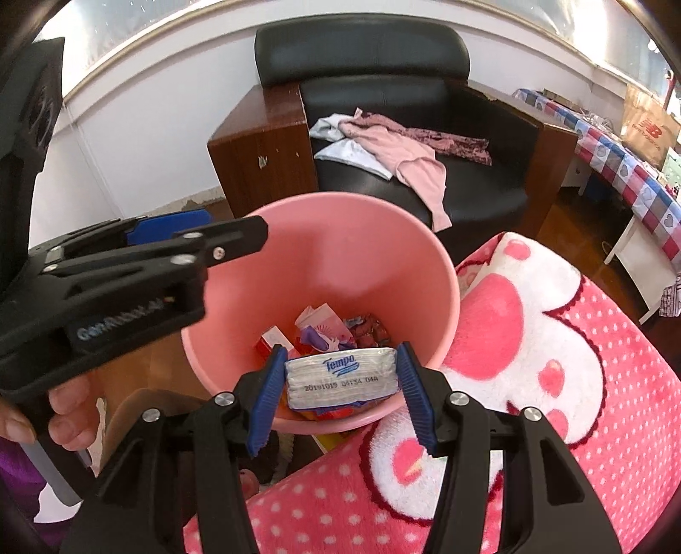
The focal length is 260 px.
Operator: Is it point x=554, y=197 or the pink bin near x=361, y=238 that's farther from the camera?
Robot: Point x=554, y=197.
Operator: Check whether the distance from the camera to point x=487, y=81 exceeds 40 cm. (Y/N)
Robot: Y.
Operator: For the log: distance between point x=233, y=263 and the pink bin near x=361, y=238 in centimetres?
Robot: 14.2 cm.
